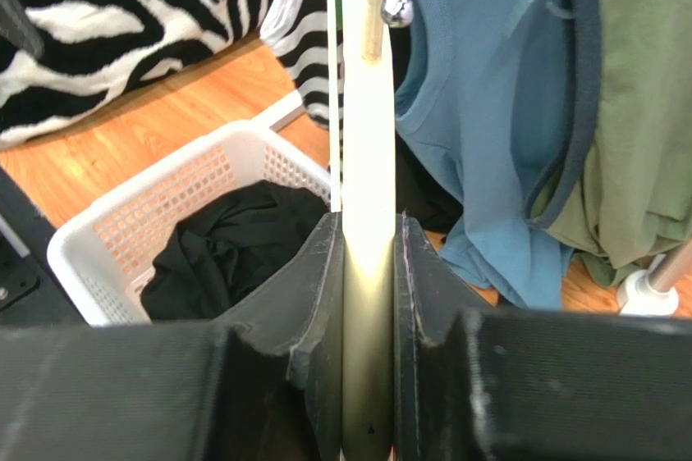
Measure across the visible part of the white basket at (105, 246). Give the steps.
Actual size ≈ 26.7 cm
Edge pixels: (70, 297), (292, 146)
Size in the image = √((292 - 70)² + (297 - 146)²) = 268 px
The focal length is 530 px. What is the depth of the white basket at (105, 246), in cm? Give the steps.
Distance = focal length · actual size / size in the image = 530 · 26.7 / 268 = 52.8 cm
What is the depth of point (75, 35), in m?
0.702
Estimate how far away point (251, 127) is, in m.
0.630
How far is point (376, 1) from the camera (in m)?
0.124
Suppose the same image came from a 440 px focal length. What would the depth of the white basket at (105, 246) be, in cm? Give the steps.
Distance = focal length · actual size / size in the image = 440 · 26.7 / 268 = 43.8 cm
